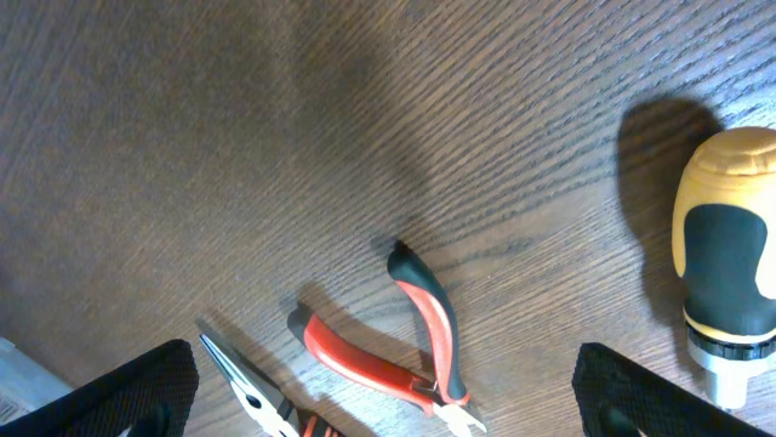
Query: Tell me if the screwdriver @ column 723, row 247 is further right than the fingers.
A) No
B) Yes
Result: B
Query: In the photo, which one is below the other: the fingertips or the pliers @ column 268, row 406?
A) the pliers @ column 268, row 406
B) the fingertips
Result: A
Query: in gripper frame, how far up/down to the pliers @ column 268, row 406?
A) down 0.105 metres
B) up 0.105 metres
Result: A
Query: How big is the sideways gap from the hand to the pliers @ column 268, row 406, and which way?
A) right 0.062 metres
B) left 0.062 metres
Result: B
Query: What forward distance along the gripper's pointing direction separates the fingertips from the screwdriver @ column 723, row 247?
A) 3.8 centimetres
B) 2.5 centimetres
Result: B
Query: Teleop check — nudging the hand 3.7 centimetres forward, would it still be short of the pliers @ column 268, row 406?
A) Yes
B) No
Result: A
